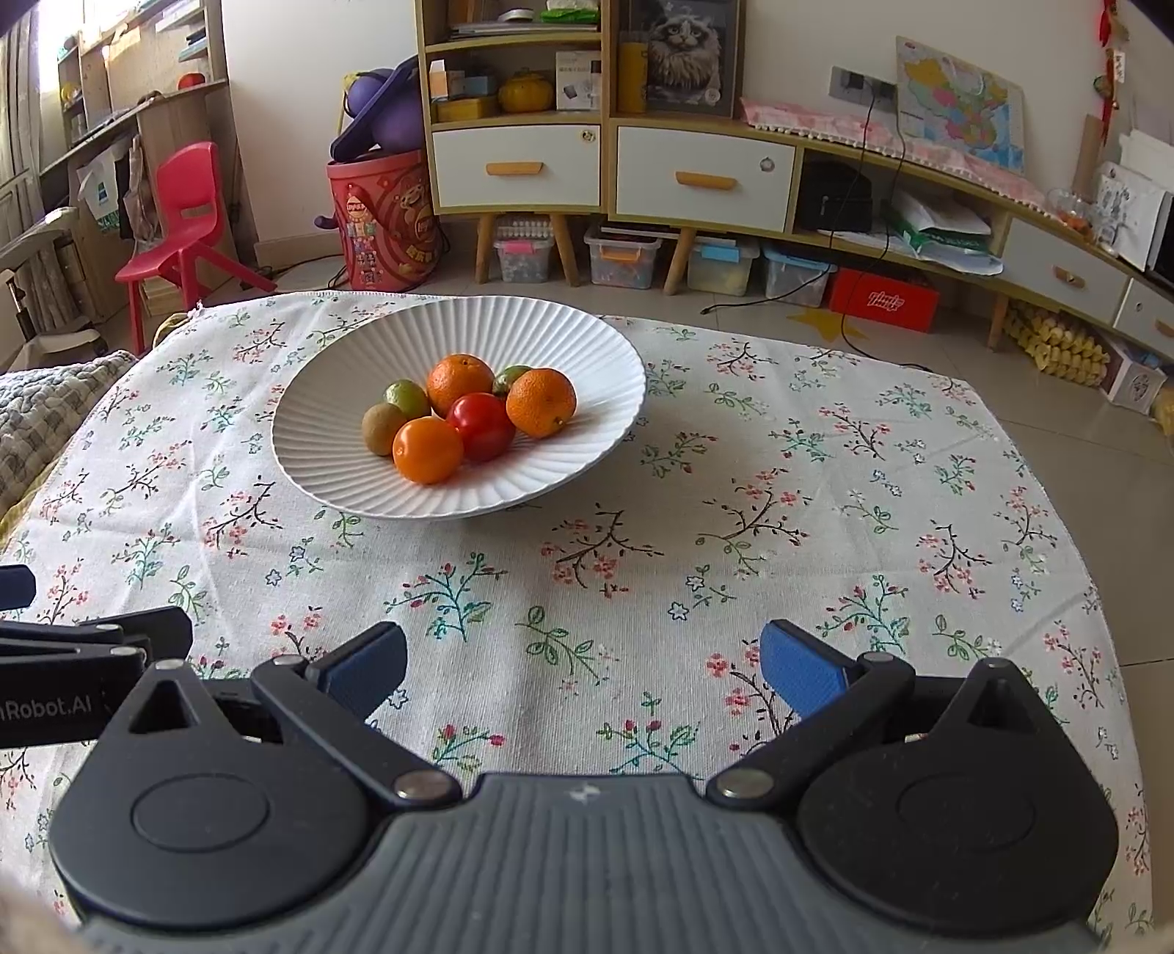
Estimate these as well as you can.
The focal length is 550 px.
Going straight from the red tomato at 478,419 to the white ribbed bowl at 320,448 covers 4 inches.
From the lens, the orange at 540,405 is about 11 inches away.
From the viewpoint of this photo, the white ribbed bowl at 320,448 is 11 inches away.
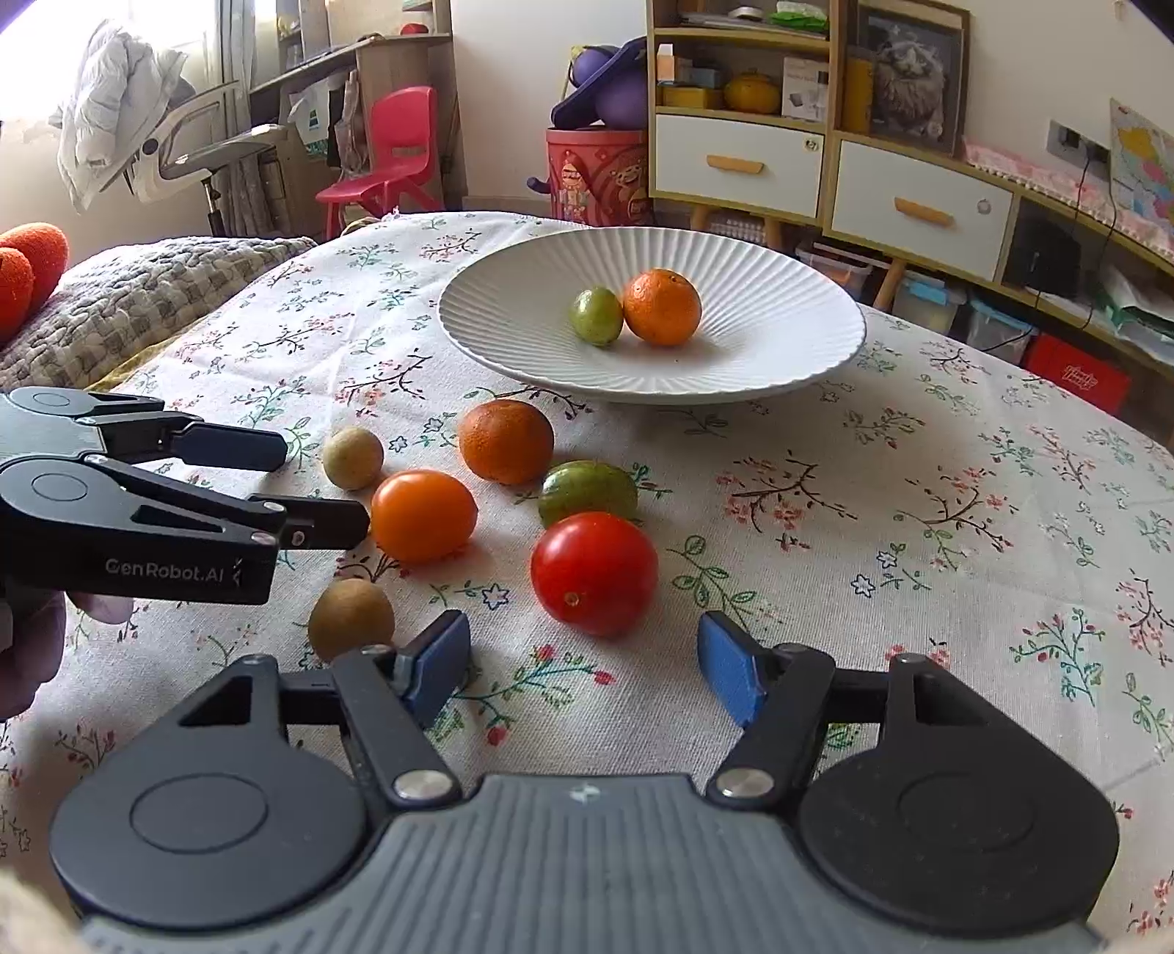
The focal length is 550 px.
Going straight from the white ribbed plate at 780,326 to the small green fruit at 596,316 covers 4 inches.
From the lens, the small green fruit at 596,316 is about 11 inches away.
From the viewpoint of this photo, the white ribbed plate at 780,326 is 10 inches away.
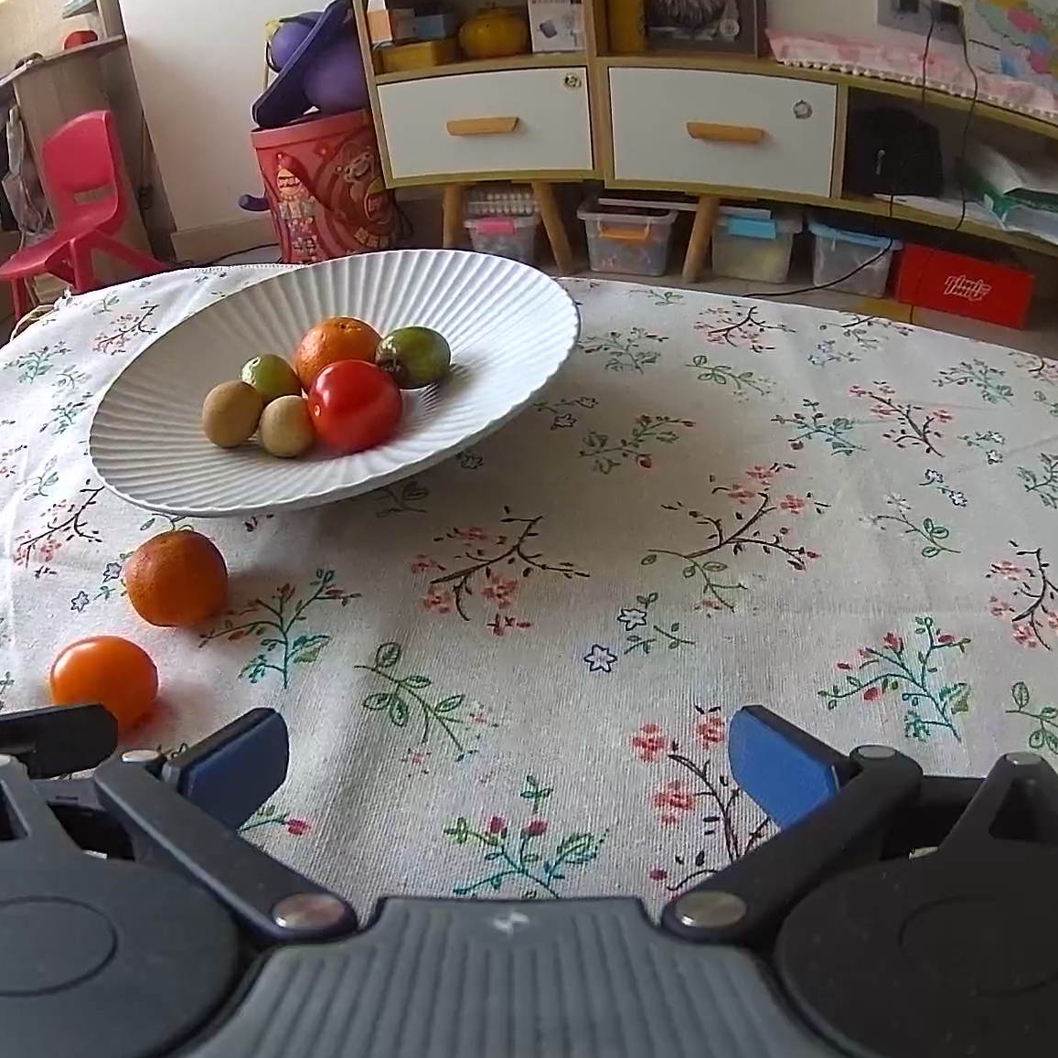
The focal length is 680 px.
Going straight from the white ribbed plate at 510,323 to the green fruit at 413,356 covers 2 inches.
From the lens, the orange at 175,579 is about 8 inches away.
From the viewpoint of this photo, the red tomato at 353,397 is 10 inches away.
